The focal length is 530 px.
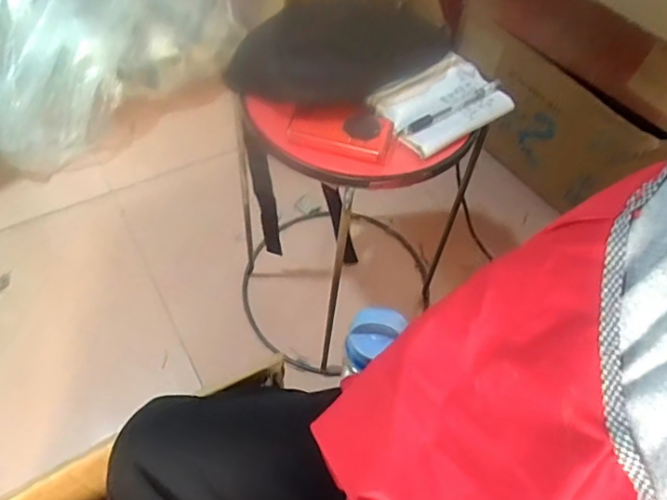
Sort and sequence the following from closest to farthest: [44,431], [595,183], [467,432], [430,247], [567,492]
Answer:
[567,492]
[467,432]
[44,431]
[595,183]
[430,247]

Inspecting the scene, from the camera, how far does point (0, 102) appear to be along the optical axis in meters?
1.08

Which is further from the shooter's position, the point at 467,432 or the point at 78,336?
the point at 78,336

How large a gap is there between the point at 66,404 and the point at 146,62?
0.78 metres

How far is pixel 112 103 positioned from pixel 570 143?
100.0 cm

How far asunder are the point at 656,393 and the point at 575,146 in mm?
978

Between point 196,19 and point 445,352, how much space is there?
1278 mm

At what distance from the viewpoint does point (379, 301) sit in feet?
3.52

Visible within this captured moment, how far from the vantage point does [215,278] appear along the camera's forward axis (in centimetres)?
104.5

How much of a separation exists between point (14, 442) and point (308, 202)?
66.8 cm

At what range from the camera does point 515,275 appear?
0.30 metres

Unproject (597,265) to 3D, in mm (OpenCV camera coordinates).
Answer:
(126, 7, 251)

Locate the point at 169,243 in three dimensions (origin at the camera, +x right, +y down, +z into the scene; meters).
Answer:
(-0.327, -0.014, 1.082)

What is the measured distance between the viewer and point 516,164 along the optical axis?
3.791 ft

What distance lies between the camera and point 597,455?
0.23 m

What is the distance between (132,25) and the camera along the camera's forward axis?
121.6 centimetres

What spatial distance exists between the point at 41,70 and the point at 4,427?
68.8 cm

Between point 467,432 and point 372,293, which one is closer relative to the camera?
point 467,432

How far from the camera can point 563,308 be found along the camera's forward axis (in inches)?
10.40

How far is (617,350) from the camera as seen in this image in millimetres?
235

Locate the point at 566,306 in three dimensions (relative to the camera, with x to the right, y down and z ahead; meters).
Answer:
(0.116, 0.028, 0.262)

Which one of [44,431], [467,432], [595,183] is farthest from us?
[595,183]
